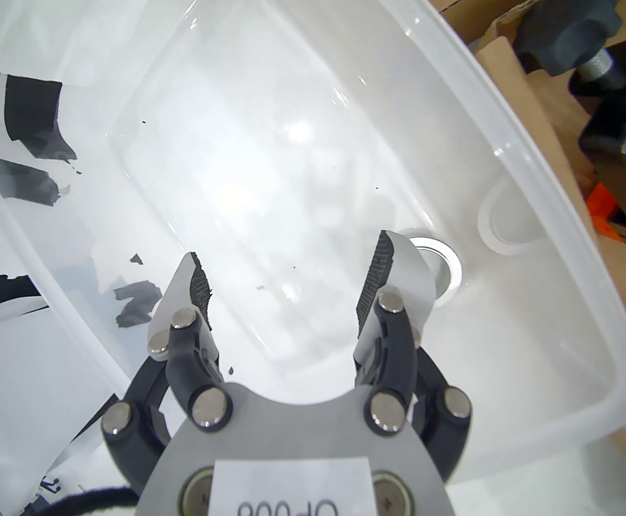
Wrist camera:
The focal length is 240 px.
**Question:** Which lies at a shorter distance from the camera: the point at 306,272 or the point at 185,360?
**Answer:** the point at 185,360

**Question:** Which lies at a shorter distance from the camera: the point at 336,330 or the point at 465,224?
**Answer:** the point at 465,224

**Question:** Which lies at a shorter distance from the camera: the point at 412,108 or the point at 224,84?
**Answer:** the point at 412,108

